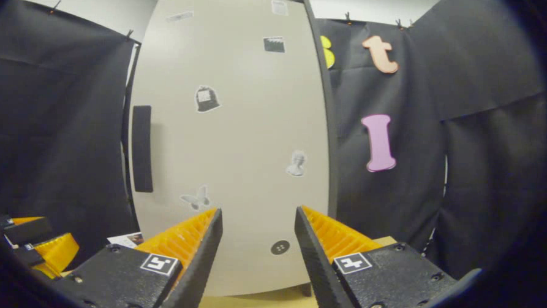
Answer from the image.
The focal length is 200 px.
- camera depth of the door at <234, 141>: 30.8 cm.
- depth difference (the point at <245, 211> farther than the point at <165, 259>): 24.9 cm.
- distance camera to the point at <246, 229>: 32.0 cm.
